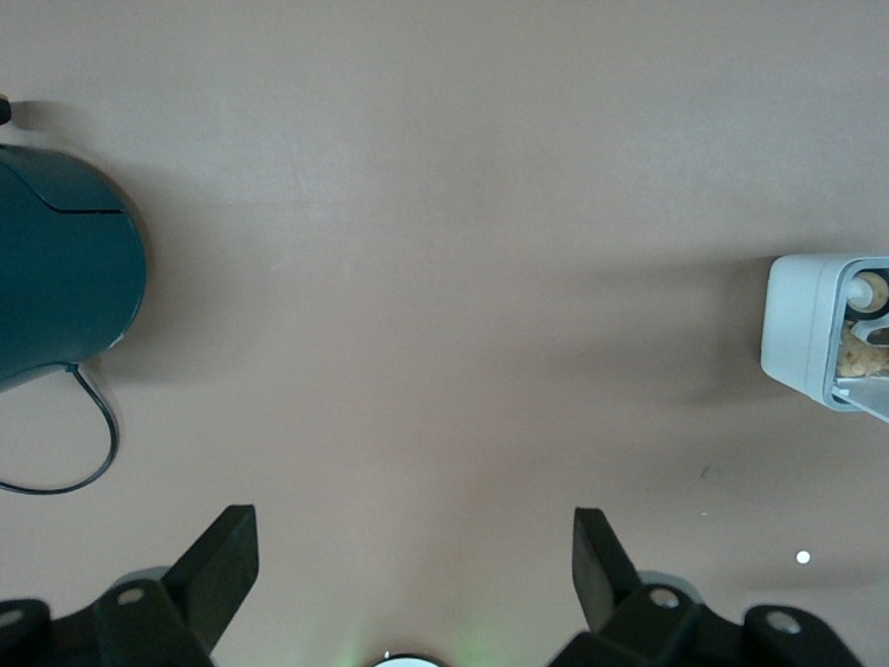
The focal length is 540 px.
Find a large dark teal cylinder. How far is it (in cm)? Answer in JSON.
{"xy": [72, 257], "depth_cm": 46.4}
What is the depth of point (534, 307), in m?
0.614
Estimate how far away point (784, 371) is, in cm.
57.7
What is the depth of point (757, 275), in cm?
61.1
